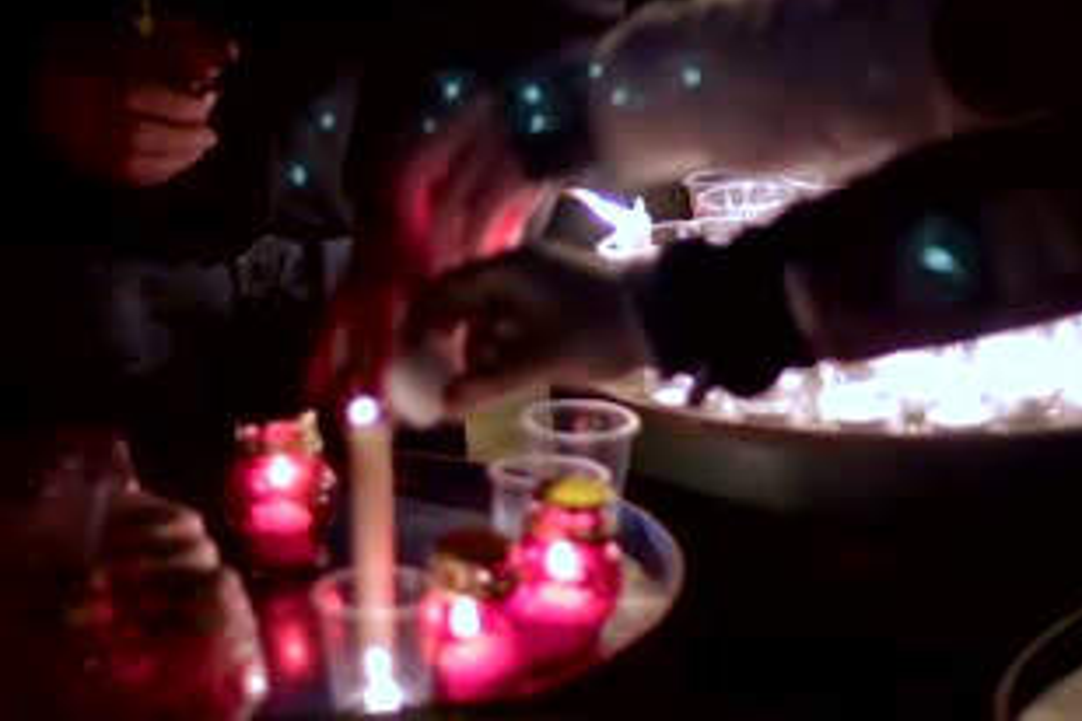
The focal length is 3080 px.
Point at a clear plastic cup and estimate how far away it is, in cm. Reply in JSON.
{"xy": [586, 432], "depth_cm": 199.4}
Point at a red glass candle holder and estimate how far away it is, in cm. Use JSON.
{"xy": [569, 568], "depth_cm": 182.6}
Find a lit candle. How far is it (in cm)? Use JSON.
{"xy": [372, 519], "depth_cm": 167.5}
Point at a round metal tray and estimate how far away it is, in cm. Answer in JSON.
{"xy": [968, 453], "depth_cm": 202.5}
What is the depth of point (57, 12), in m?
2.237
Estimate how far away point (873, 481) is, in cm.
202.8
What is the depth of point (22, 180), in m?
2.255
